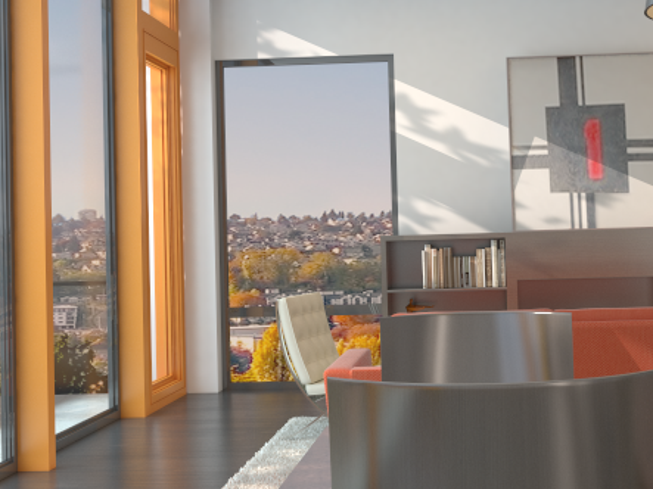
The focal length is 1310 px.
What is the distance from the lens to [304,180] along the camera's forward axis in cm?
1024

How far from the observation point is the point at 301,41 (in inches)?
400

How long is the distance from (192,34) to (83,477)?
14.6ft

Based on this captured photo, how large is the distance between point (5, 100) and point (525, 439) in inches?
218

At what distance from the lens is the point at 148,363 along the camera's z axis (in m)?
8.97

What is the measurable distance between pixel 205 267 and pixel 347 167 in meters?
1.34

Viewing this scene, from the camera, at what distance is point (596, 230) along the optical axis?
9.24 metres

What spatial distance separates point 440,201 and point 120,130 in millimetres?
2592

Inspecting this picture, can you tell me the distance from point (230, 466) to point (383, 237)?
9.76 feet

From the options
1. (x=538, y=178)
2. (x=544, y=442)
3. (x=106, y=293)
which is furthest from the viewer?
(x=538, y=178)

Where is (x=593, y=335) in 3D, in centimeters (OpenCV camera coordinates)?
(105, 36, 514)

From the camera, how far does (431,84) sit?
1004 centimetres

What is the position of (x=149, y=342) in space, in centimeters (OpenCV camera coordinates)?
(-120, 66, 901)

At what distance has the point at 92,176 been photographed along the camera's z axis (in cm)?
842

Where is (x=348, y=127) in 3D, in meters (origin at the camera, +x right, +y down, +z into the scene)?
(0.17, -0.92, 10.19)

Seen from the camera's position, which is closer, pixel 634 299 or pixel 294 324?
pixel 294 324

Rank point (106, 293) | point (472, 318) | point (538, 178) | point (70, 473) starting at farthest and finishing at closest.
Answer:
point (538, 178)
point (106, 293)
point (70, 473)
point (472, 318)

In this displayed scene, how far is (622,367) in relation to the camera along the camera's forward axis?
515 cm

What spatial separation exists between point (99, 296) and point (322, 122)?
2555mm

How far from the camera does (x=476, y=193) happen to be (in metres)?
10.0

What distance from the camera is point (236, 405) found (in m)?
9.29

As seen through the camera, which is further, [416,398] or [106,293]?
[106,293]
